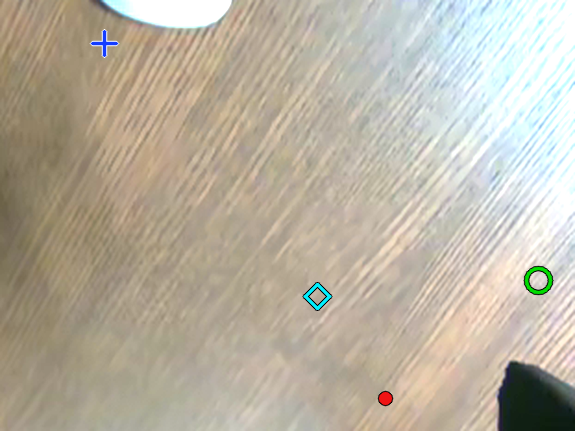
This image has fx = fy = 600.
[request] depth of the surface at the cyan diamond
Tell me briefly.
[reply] It's about 0.23 m away.
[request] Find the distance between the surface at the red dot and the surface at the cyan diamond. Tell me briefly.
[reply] Around 0.05 m, point to point.
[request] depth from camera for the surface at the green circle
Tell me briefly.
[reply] Maybe 0.23 m.
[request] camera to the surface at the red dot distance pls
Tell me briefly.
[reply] It's 0.25 m away.
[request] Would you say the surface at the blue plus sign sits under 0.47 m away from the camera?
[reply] yep
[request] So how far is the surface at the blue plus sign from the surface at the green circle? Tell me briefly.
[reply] roughly 0.17 m
